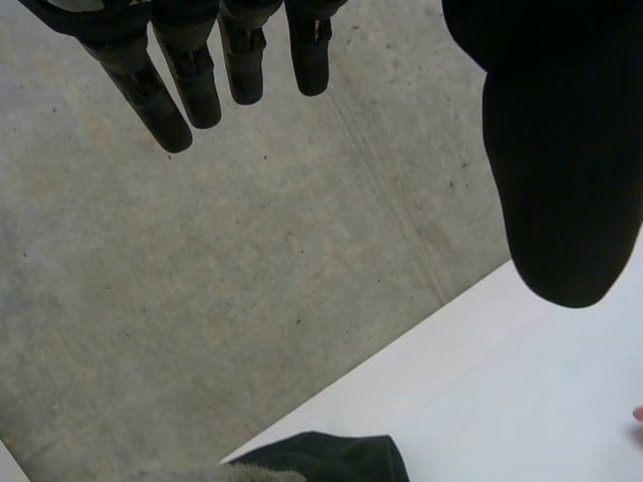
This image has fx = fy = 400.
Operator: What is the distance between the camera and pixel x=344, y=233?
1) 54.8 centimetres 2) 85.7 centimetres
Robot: 1
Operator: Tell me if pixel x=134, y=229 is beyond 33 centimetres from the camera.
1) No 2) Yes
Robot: 2
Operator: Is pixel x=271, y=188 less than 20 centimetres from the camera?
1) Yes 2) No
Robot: 2
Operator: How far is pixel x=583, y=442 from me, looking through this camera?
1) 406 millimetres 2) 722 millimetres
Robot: 1
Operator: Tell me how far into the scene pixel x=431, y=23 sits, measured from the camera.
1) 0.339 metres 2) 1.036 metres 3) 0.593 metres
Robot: 3
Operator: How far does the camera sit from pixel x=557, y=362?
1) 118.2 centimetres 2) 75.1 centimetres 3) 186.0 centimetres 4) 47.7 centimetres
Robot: 4
